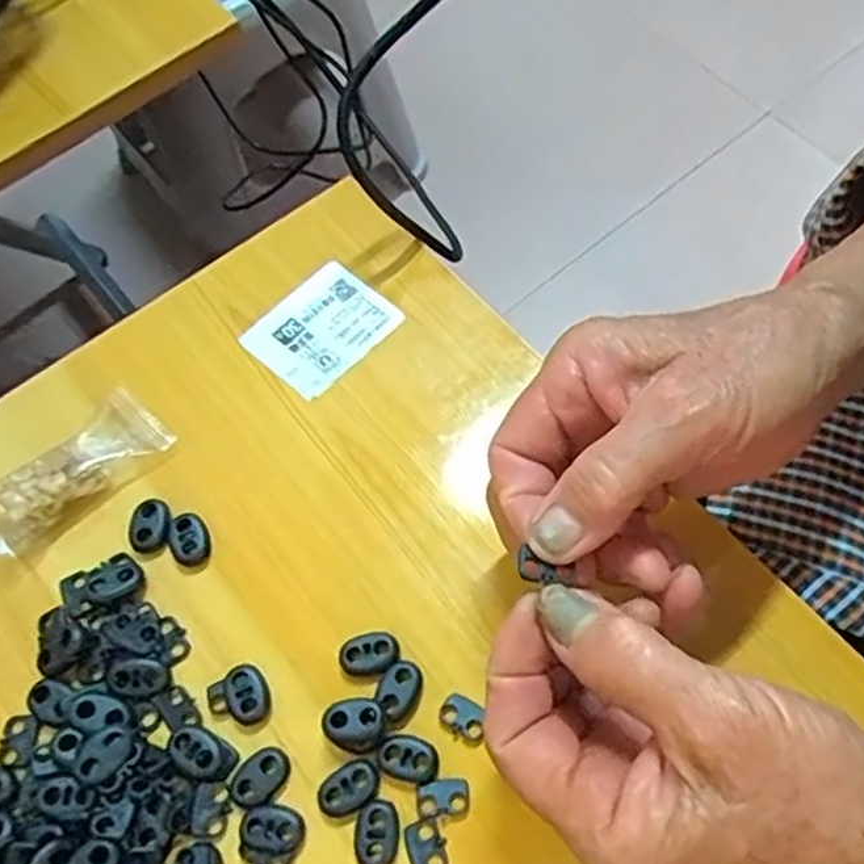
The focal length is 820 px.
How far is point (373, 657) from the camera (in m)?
0.302
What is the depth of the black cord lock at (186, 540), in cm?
32.4
